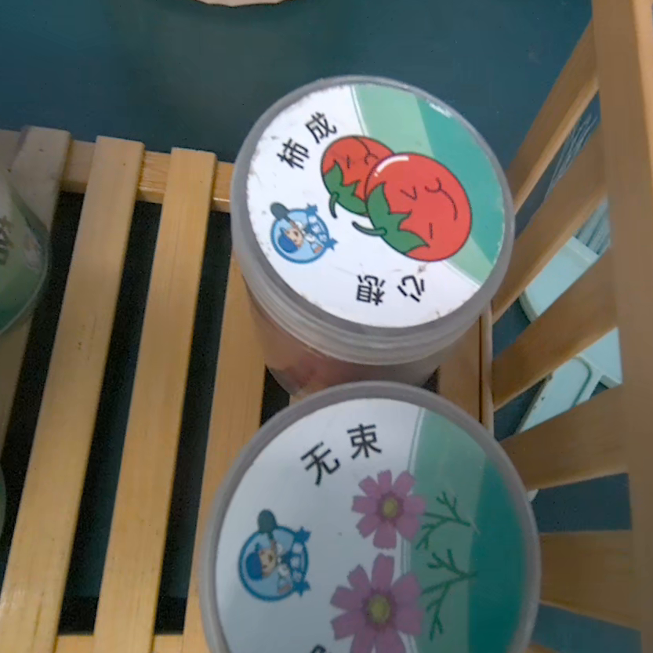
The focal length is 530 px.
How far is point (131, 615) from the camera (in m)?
0.20
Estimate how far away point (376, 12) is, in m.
0.31
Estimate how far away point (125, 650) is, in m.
0.19
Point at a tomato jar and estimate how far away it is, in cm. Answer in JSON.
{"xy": [368, 185], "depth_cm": 15.7}
